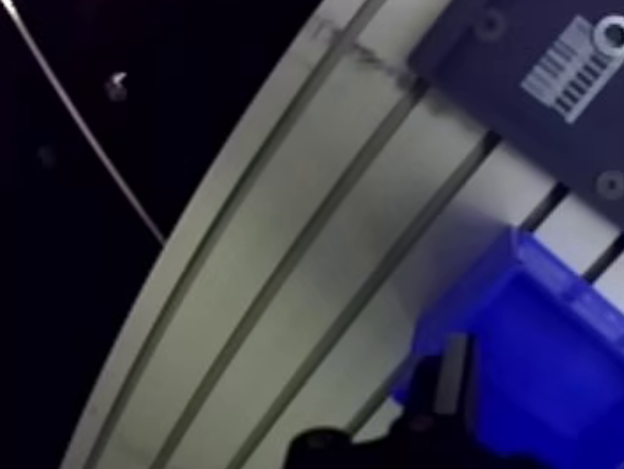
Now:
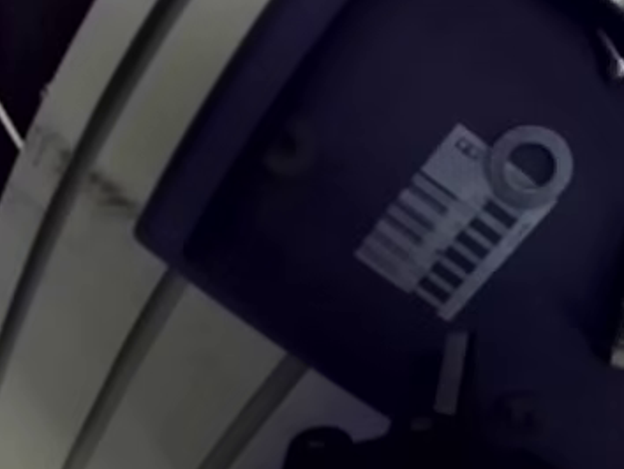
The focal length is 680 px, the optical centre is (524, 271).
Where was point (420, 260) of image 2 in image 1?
[556, 87]
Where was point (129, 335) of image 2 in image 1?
[361, 149]
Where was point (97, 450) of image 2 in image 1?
[318, 239]
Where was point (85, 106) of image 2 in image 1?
[355, 3]
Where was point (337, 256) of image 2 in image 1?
[511, 85]
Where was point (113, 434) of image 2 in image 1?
[335, 223]
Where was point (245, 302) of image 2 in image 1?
[468, 101]
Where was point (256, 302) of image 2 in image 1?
[472, 102]
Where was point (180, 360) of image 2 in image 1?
[398, 161]
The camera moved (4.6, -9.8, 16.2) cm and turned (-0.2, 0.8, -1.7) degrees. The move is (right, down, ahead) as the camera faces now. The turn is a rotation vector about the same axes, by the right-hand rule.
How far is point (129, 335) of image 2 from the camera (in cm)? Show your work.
In image 1: (361, 149)
Lens distortion: too large to triangulate
Depth ≈ 21.4 cm
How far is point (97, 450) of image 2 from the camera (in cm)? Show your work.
In image 1: (318, 239)
Lens distortion: too large to triangulate
Depth ≈ 23.0 cm
